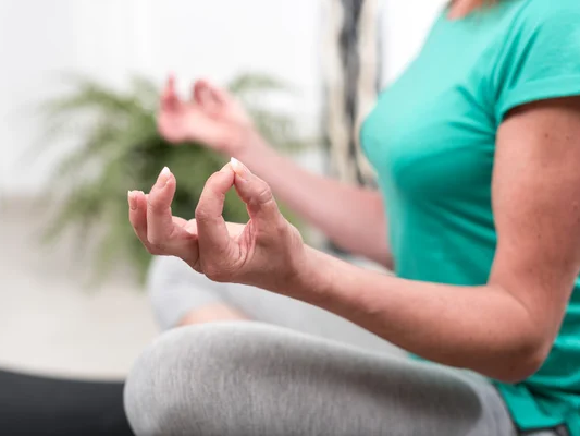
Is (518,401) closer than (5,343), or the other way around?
(518,401)

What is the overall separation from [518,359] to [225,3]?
1860 mm

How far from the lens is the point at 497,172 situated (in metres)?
0.55

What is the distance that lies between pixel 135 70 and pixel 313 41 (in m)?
0.63

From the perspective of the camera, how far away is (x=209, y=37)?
7.30 feet

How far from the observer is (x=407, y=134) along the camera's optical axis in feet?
2.10

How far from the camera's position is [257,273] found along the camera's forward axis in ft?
1.53

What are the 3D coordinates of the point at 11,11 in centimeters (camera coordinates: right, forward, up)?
(-93, 228, 69)

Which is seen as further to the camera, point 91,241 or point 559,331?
point 91,241

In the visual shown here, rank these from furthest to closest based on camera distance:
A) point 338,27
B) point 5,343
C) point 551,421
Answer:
point 338,27 → point 5,343 → point 551,421

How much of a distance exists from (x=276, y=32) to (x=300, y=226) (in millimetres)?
818

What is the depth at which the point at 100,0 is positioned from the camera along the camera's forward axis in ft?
7.40

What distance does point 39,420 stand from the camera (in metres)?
0.80

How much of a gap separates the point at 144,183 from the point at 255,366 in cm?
118

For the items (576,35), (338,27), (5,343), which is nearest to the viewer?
(576,35)

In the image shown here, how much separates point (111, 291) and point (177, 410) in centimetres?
128

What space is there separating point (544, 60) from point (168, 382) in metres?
0.40

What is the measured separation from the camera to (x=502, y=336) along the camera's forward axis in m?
0.52

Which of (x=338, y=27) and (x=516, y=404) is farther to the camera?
(x=338, y=27)

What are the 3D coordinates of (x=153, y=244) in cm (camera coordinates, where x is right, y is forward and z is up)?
(-9, 44, -2)

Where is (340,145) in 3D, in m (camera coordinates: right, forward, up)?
(0.14, 1.88, 0.20)

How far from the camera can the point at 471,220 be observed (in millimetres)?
641

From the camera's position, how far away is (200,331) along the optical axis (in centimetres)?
60
